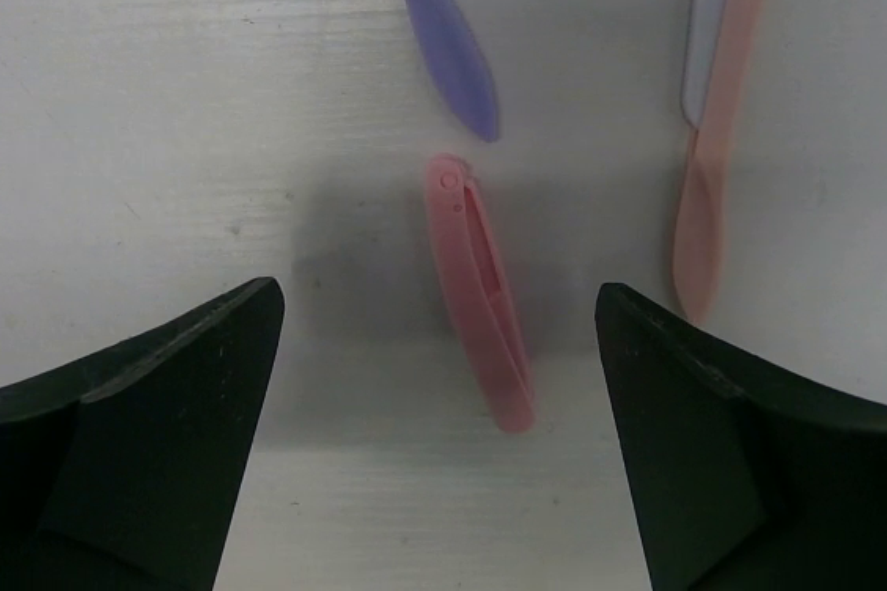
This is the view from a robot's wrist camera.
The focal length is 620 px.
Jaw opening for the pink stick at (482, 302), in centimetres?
1.7 centimetres
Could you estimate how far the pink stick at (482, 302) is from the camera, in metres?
0.161 metres
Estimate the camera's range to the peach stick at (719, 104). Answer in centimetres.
14.4 centimetres
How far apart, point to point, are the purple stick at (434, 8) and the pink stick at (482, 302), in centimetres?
7.3 centimetres
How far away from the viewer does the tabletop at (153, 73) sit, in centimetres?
14.3 centimetres
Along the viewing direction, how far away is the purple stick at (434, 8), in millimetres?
136 millimetres
